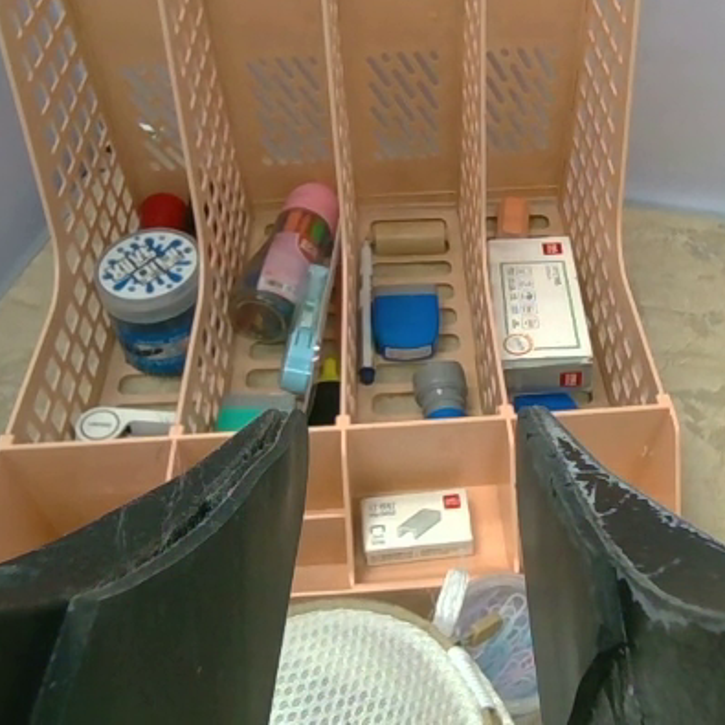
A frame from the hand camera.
- Considering only width, is the small jar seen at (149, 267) narrow enough to pass between fingers opened to 11 centimeters? Write 1 for yes and 0 for no.
= 1
- Tell me: right or left, which way does the small jar have to move to be centred across the width of the photo?
= right
